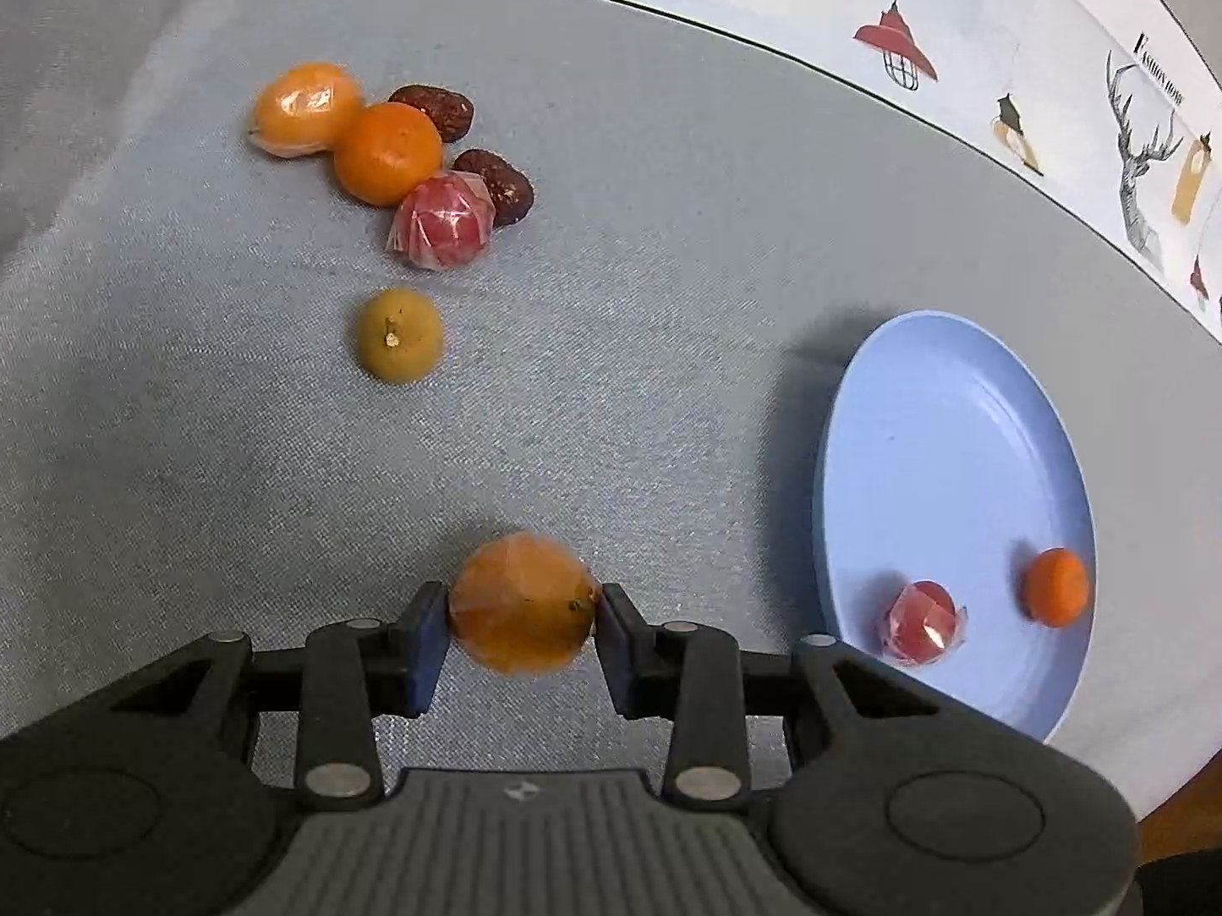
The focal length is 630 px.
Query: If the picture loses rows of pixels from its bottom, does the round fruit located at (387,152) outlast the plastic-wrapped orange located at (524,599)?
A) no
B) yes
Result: B
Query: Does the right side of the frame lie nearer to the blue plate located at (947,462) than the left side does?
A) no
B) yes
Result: B
